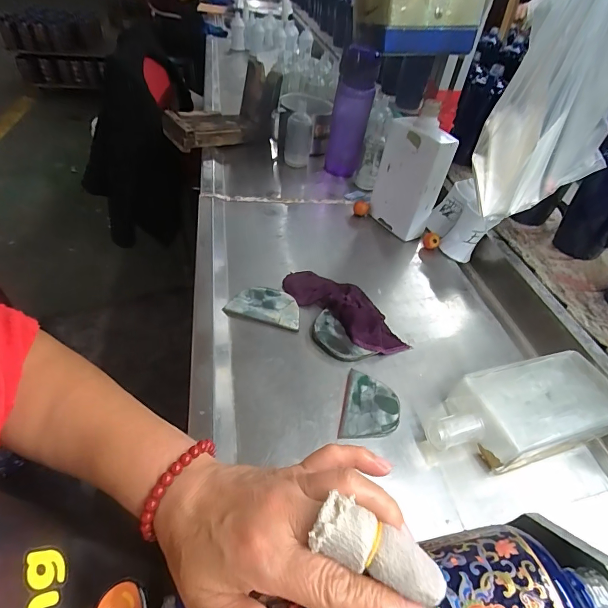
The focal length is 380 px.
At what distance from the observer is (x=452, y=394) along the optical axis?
0.43 meters

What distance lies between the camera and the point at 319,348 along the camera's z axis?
0.46 metres

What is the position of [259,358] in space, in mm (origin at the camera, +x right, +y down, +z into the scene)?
(-52, 63, 438)

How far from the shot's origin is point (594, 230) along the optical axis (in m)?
0.61

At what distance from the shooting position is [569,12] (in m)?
0.35

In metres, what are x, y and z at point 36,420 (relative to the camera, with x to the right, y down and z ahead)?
(-0.186, 0.081, 0.263)

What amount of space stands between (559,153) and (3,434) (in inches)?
24.69

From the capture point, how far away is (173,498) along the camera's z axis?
0.22 meters

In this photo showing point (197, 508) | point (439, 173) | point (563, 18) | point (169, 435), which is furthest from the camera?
point (439, 173)

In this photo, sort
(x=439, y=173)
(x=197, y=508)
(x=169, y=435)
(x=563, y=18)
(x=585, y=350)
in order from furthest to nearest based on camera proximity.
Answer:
(x=439, y=173), (x=585, y=350), (x=563, y=18), (x=169, y=435), (x=197, y=508)

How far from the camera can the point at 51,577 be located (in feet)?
0.64

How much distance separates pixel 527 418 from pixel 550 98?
0.32 metres

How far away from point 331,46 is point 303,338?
175.5cm

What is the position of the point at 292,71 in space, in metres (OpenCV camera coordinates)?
(-0.032, -0.651, 1.063)

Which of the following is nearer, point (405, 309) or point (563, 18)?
point (563, 18)

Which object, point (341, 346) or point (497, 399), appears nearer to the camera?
point (497, 399)

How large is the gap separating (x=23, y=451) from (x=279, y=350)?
0.25 m

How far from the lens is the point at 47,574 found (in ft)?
0.63

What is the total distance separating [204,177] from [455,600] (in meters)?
0.77

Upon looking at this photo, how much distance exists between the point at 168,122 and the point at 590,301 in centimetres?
85.5

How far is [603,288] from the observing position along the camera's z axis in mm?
589

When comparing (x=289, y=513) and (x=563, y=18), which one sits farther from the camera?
(x=563, y=18)

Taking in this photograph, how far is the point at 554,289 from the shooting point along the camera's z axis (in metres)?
0.57
